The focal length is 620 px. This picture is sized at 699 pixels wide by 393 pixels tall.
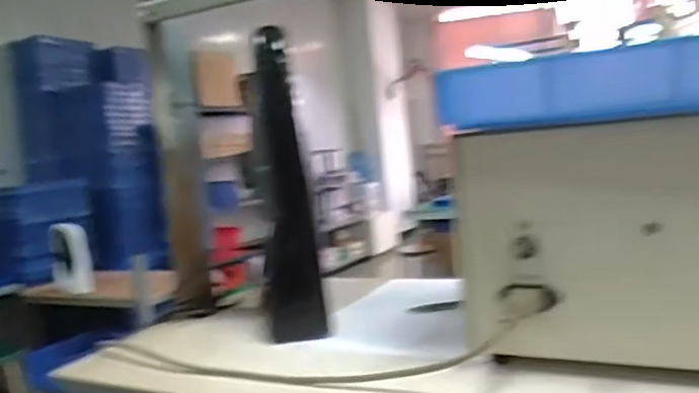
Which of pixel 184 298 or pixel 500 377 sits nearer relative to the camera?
pixel 500 377

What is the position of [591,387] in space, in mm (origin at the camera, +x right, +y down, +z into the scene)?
(181, 143, 468)

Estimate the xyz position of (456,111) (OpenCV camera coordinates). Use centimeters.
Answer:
(8.1, -6.4, 47.5)

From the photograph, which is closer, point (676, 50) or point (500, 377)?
point (676, 50)

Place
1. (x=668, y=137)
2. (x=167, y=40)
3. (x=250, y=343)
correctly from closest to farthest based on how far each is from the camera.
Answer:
(x=668, y=137) < (x=250, y=343) < (x=167, y=40)

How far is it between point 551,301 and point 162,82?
0.52 meters

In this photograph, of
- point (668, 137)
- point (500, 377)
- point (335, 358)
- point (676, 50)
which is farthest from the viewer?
point (335, 358)

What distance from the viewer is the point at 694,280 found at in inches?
18.10

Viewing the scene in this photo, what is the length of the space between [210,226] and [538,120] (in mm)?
482

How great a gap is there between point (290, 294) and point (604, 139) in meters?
0.34

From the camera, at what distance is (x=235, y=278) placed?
2.712 feet

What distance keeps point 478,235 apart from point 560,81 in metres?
0.14

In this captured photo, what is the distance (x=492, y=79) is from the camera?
1.485 feet

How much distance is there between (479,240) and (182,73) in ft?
1.48

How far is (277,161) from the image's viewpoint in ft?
2.05

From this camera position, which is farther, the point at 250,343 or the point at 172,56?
the point at 172,56

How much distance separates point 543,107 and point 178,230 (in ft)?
1.61

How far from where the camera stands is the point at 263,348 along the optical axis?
2.041 ft

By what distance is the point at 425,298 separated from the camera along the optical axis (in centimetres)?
72.0

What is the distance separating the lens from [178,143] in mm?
766

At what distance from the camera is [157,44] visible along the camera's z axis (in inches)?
29.47

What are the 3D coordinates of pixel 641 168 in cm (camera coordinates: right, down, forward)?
(21.9, -2.1, 46.6)

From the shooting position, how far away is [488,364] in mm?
525
